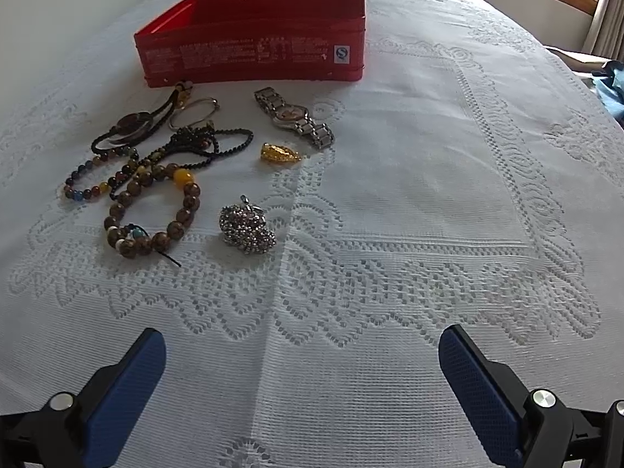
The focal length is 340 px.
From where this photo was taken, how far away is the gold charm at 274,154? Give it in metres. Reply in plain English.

The gold charm at 274,154 has a depth from the camera of 0.24 metres.

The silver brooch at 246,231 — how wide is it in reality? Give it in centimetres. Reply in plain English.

The estimated width of the silver brooch at 246,231 is 3 centimetres.

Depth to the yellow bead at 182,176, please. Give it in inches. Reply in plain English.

The yellow bead at 182,176 is at a depth of 9 inches.

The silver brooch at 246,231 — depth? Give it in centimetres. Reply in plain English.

From where the picture was taken, the silver brooch at 246,231 is about 19 centimetres away.

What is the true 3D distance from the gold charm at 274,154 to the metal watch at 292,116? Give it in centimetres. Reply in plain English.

distance from the gold charm at 274,154 to the metal watch at 292,116 is roughly 5 centimetres

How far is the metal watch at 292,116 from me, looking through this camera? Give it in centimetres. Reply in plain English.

The metal watch at 292,116 lies at roughly 26 centimetres from the camera.

